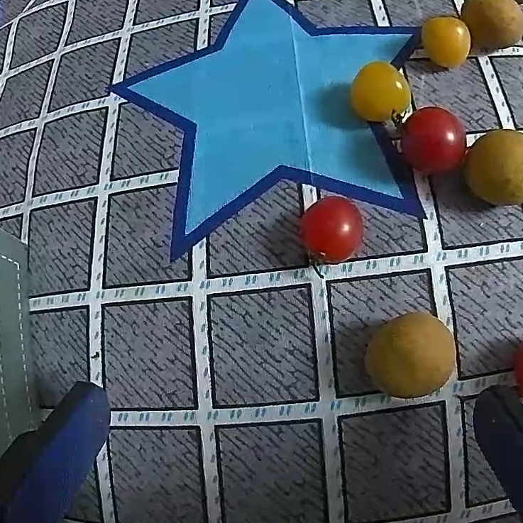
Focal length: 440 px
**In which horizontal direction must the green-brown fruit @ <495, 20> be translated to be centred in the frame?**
Left.

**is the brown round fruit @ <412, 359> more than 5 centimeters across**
No.

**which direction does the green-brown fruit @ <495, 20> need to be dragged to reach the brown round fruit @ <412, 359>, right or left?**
Left.

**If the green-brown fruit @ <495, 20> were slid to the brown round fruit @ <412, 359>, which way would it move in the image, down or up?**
Down.

